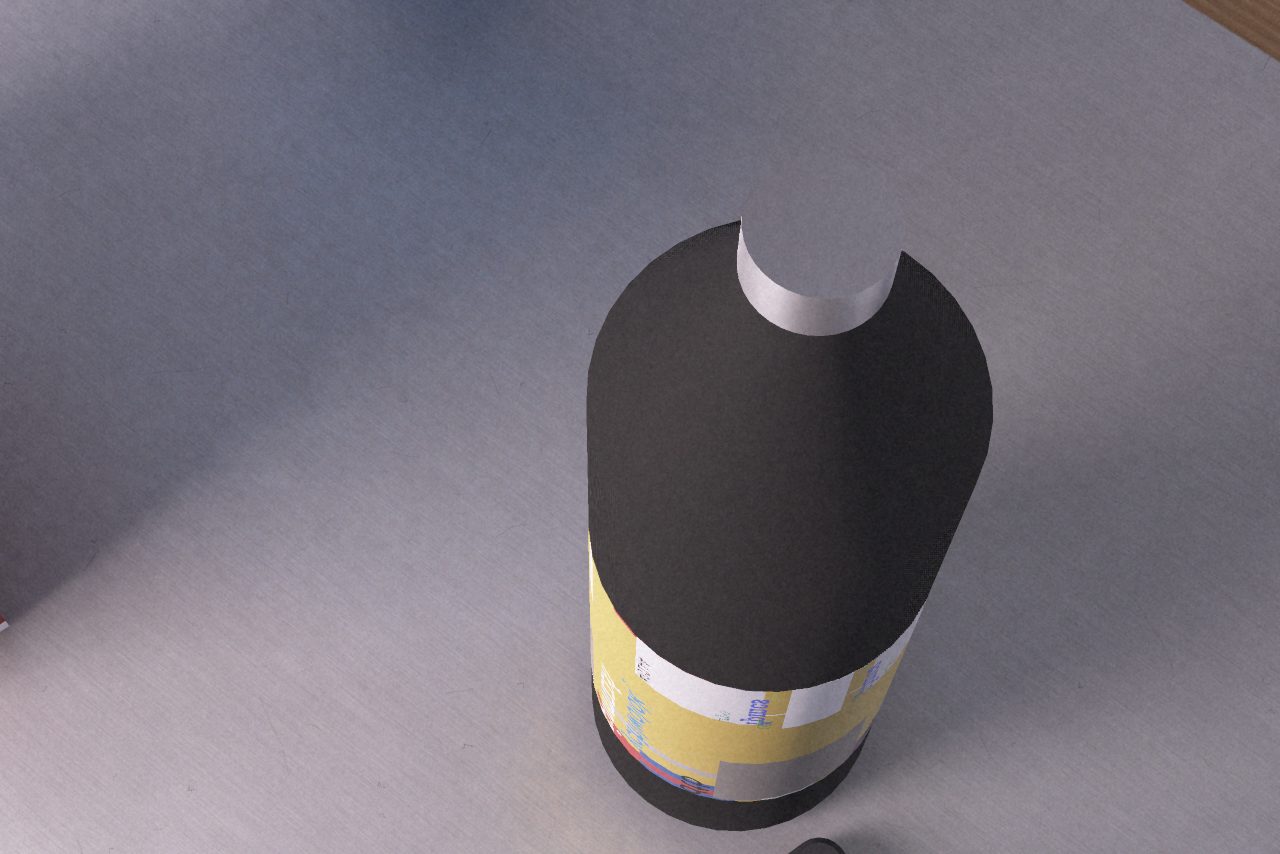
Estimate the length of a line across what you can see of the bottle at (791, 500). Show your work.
True size ≈ 8.7 cm
Edges: (586, 412), (941, 564)
Size in pixels = √((941 - 586)² + (564 - 412)²) = 386 px
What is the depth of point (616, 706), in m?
0.61
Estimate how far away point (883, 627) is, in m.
0.51
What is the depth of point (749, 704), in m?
0.54
